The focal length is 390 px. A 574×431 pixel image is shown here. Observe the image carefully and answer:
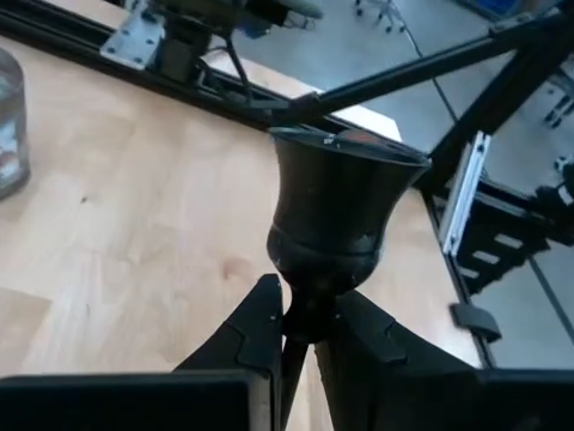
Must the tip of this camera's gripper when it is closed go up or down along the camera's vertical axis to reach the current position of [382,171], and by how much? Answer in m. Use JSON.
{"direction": "up", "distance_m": 0.029}

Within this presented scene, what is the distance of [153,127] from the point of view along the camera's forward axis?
40.2 cm

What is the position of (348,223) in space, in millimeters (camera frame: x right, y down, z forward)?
(12, 2, 79)

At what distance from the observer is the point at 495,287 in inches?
82.90

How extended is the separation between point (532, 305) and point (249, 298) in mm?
2477

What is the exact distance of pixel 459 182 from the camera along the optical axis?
0.501 meters

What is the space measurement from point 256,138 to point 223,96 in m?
0.064

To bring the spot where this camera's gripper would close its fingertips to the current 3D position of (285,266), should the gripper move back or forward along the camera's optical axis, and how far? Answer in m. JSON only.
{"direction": "back", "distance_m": 0.025}

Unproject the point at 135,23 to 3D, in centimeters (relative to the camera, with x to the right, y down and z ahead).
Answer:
(-19.2, -24.3, 47.5)

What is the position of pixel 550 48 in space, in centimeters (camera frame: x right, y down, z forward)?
(27.1, -17.2, 42.2)

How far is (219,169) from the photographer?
1.320 ft

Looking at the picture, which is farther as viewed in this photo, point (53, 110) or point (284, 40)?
point (284, 40)

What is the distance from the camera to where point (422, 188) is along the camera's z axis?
1.828 feet

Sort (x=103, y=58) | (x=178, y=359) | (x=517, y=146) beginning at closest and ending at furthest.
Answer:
(x=178, y=359), (x=103, y=58), (x=517, y=146)

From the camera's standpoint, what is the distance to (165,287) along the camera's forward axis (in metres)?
0.286

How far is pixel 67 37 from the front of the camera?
41.3 cm

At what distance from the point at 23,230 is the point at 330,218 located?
0.273 m

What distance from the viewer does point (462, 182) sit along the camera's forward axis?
0.497 m

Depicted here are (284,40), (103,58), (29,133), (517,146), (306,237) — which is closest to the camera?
(306,237)

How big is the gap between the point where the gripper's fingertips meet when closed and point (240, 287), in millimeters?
213

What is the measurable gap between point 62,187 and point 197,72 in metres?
0.222

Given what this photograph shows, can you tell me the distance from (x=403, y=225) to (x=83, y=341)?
37.1 cm

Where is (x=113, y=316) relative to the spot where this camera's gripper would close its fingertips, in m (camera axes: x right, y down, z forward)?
(-0.120, 0.049, 0.144)

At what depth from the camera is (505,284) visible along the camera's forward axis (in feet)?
7.092

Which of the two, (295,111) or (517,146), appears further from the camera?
(517,146)

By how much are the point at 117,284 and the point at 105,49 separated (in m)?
0.288

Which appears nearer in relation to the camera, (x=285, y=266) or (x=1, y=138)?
(x=285, y=266)
